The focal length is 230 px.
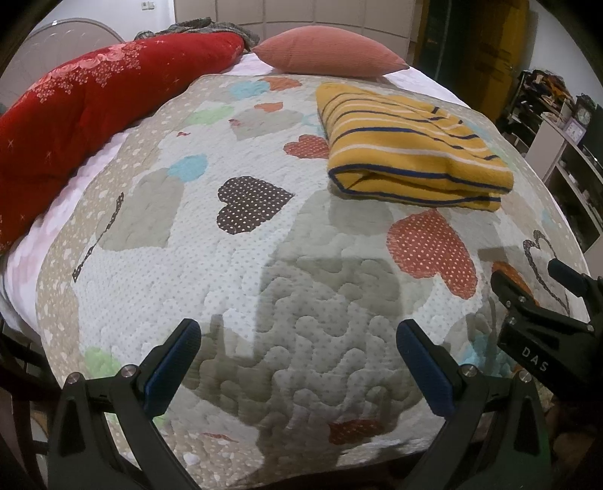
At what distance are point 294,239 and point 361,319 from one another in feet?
0.255

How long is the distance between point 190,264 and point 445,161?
227 mm

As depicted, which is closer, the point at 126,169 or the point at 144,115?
the point at 126,169

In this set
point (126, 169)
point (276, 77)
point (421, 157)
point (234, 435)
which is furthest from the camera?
point (276, 77)

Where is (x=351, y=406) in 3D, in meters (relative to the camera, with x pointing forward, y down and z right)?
(0.120, 0.097, 0.033)

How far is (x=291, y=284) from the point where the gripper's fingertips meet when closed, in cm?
2.7

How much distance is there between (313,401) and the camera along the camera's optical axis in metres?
0.121

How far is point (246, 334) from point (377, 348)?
0.270 feet

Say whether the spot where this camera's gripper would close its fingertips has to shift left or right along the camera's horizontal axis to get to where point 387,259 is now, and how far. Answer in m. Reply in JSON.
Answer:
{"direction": "right", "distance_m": 0.068}

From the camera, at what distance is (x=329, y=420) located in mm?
118

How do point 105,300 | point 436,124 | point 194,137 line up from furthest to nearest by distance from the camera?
point 194,137 > point 436,124 > point 105,300

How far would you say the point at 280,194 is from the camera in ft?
0.689

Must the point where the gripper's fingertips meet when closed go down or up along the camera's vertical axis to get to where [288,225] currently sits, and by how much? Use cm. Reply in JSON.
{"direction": "up", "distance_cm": 5.6}

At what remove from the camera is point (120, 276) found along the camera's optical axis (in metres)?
0.147

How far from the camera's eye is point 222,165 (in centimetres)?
24.0

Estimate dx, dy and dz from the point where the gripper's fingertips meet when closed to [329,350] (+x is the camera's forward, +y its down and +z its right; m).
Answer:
(0.001, 0.025, 0.019)

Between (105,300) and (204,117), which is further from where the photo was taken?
(204,117)

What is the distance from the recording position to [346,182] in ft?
0.607

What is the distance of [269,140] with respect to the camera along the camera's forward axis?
274mm

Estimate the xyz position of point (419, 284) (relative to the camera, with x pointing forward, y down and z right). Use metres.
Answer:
(0.153, 0.023, 0.088)

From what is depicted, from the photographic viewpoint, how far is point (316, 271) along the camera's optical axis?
160mm

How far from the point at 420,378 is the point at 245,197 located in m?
0.193

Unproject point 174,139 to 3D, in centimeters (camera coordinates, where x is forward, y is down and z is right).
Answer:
(28.1, -16.9, -18.6)

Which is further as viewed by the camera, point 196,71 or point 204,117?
point 196,71

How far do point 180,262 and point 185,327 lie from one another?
75 mm

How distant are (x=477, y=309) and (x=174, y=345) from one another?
20.6cm

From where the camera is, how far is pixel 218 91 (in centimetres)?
40.6
